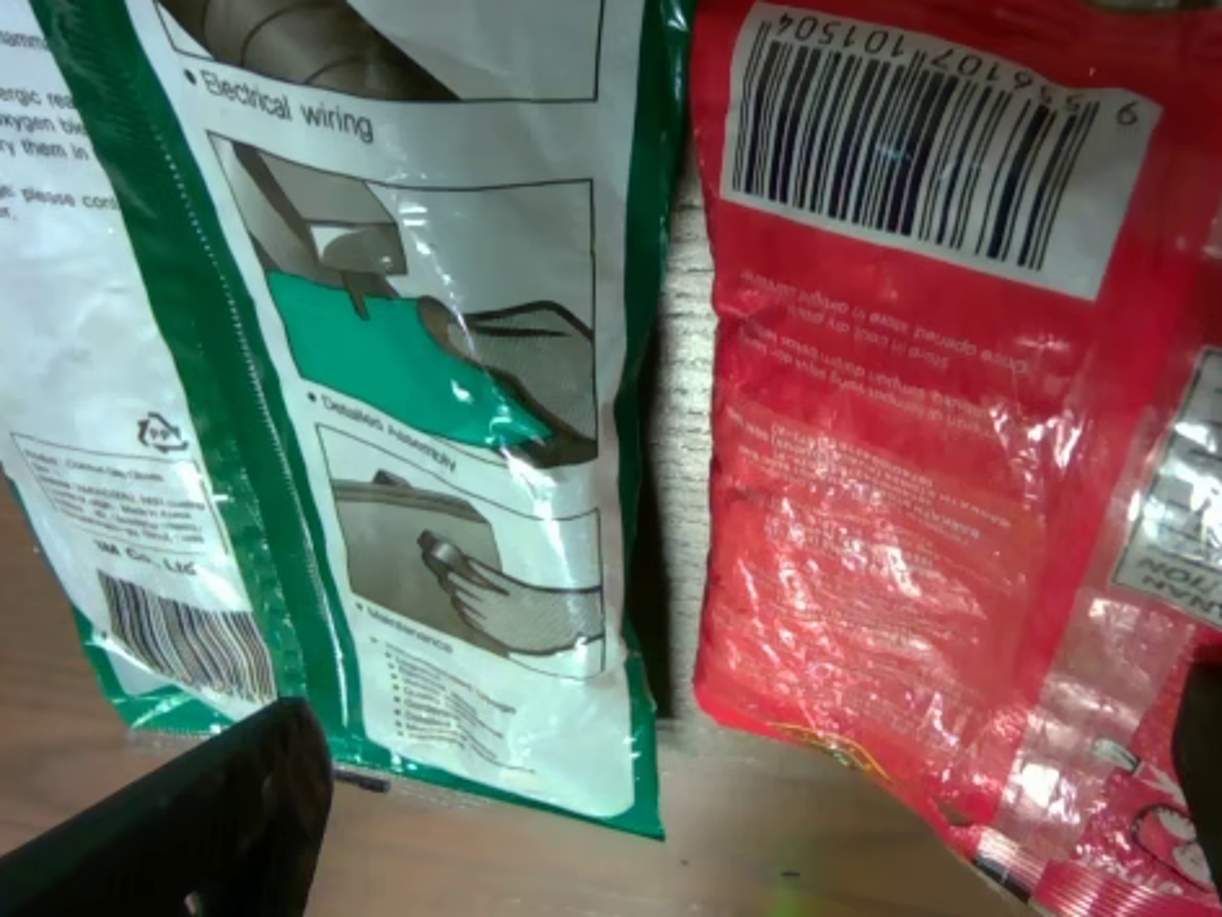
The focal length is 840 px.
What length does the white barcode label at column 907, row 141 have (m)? I'd guess 0.041 metres.
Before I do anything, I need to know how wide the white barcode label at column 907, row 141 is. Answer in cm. 2.0 centimetres or so.
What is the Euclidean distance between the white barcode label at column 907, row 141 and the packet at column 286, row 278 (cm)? Roughly 7.9 centimetres in a straight line.
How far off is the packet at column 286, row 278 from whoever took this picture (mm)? 107 millimetres, roughly.
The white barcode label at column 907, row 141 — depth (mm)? The white barcode label at column 907, row 141 sits about 83 millimetres away.
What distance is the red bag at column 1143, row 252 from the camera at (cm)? It's 7.9 centimetres away.
